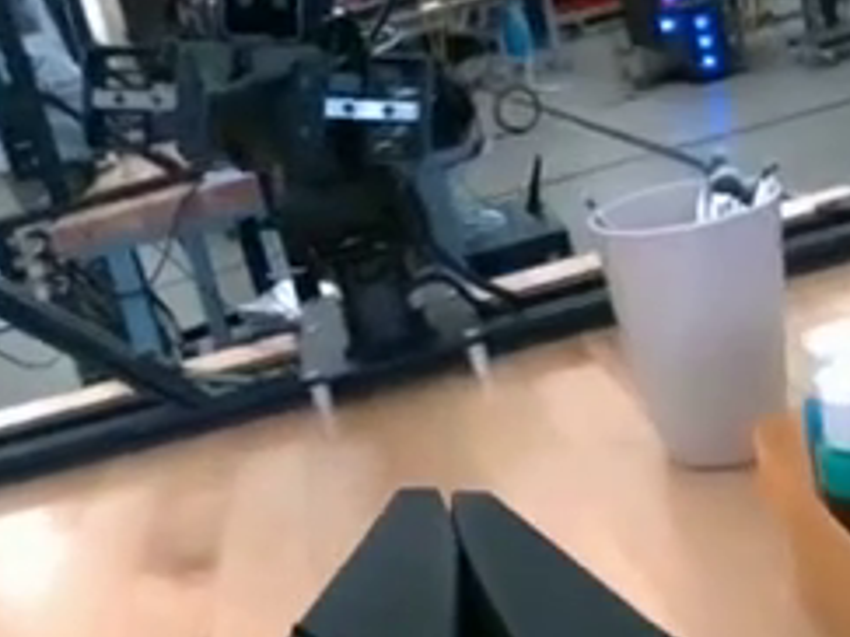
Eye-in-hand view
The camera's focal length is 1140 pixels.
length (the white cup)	14.2 centimetres
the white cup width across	7.7 centimetres
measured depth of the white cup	50.4 centimetres
